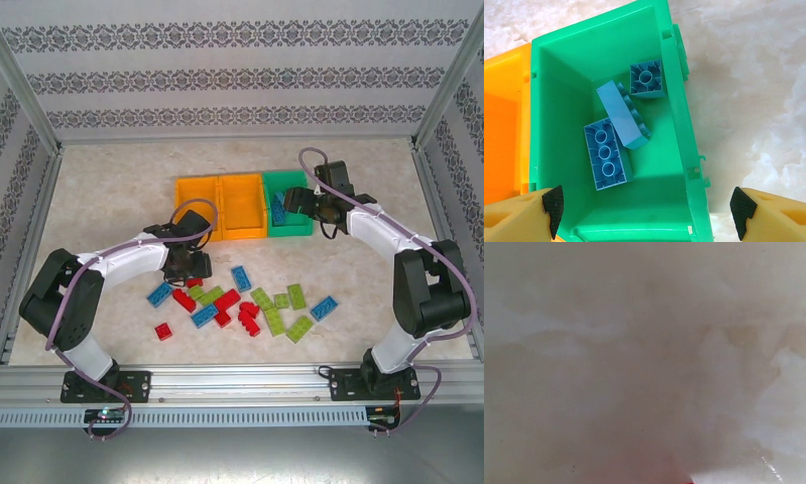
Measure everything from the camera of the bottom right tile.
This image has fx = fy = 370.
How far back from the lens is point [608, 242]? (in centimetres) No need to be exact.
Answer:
About 10 cm from the camera.
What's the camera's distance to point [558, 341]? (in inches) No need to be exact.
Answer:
I'd estimate 4 in.
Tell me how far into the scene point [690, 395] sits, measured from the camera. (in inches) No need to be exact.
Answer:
About 4 in from the camera.
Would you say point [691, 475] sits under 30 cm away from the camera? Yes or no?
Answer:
Yes.
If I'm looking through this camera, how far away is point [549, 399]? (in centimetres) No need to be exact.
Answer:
10 cm from the camera.
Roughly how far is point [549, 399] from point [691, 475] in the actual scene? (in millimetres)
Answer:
approx 48 mm
